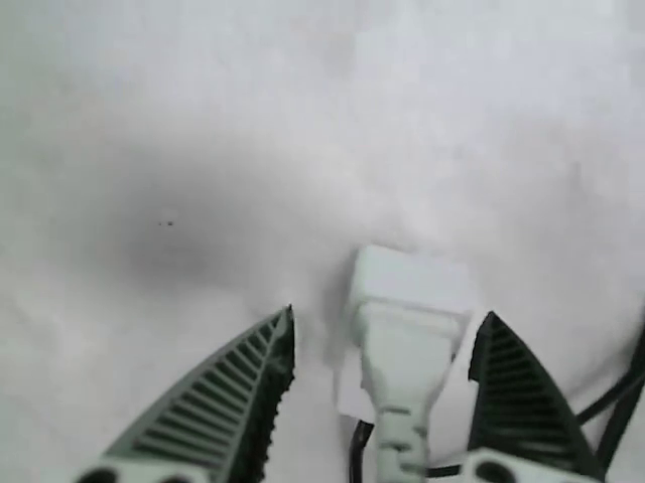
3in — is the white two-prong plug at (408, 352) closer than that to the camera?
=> No
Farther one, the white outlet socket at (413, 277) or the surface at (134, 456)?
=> white outlet socket at (413, 277)
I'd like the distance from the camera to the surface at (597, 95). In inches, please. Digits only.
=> 4.1
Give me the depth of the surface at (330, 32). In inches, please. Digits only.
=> 4.1
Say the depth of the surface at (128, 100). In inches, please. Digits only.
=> 4.4
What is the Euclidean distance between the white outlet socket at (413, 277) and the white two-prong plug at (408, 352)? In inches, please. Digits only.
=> 0.9
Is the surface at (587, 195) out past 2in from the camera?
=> Yes
